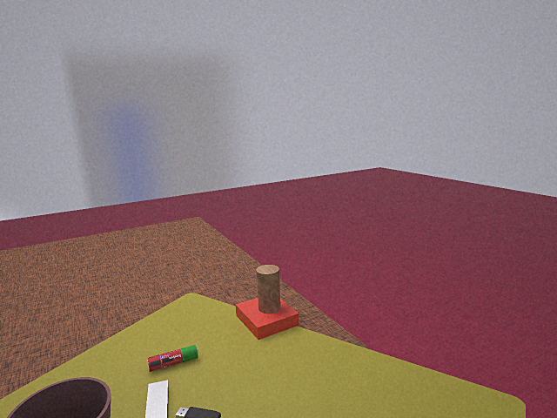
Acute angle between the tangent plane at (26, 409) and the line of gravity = 10 degrees
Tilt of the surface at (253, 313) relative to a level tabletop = 1 degree
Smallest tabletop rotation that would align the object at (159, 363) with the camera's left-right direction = 24 degrees
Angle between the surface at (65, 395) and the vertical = 10 degrees
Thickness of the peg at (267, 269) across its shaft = 36 millimeters
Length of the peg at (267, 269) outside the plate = 68 millimeters
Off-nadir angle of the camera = 75 degrees
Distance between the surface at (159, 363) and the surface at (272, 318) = 174 millimeters
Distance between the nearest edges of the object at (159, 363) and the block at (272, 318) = 89 millimeters
